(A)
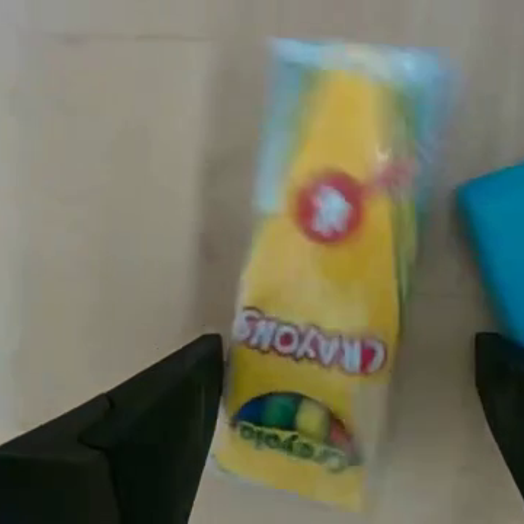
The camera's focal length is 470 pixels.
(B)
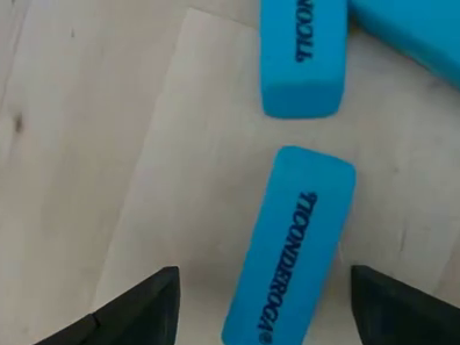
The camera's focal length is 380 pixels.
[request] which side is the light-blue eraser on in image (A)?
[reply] right
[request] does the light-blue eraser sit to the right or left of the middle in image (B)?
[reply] right
